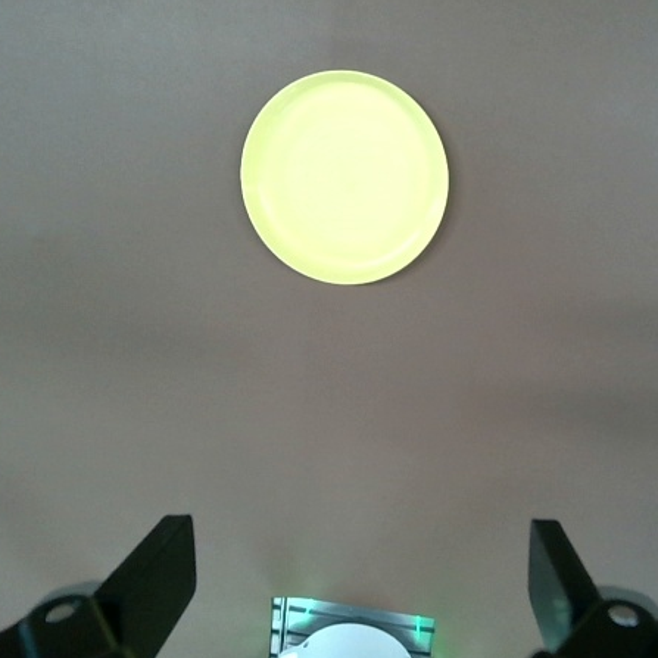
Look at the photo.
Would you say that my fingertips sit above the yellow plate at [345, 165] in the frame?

no

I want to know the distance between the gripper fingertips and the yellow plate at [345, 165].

0.405 m

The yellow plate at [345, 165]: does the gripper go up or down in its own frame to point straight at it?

up

